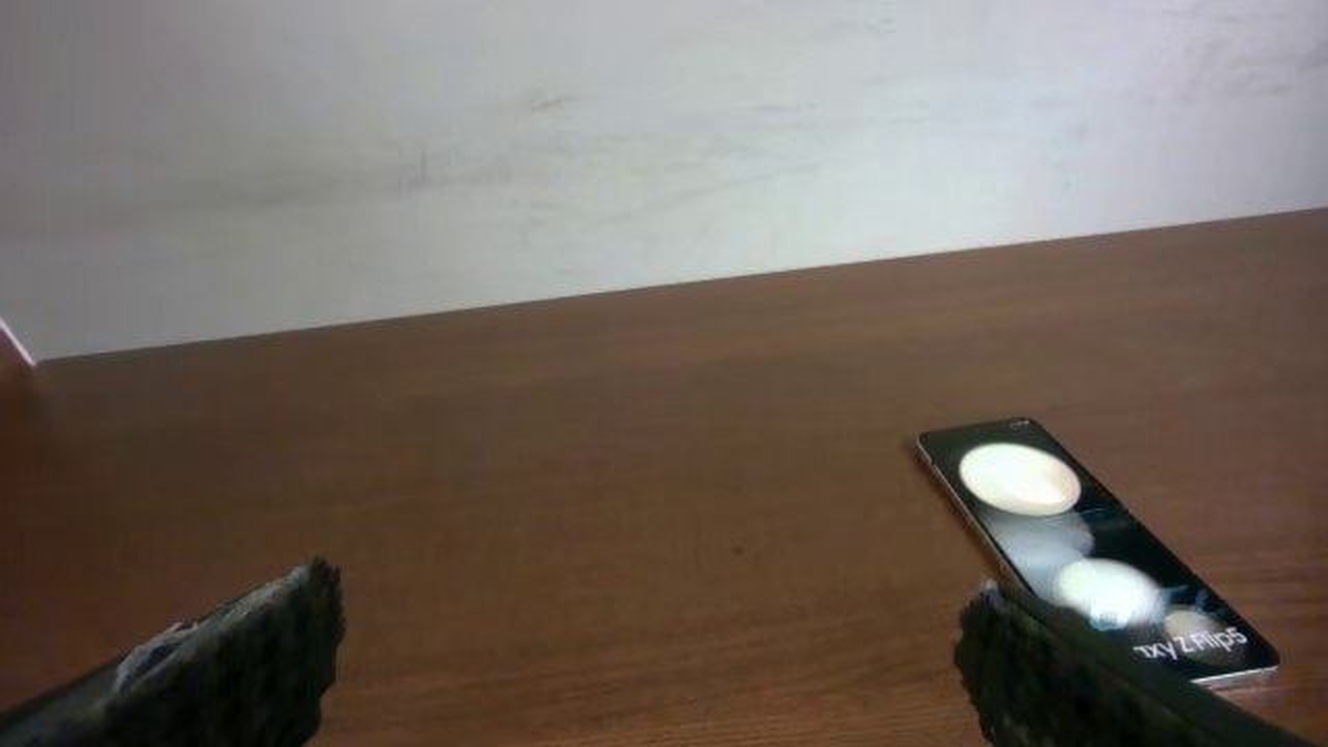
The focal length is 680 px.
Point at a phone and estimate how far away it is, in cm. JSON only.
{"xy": [1075, 548], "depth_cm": 30.2}
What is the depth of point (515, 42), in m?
0.510
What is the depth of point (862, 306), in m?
0.543
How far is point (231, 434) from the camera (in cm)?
47.5
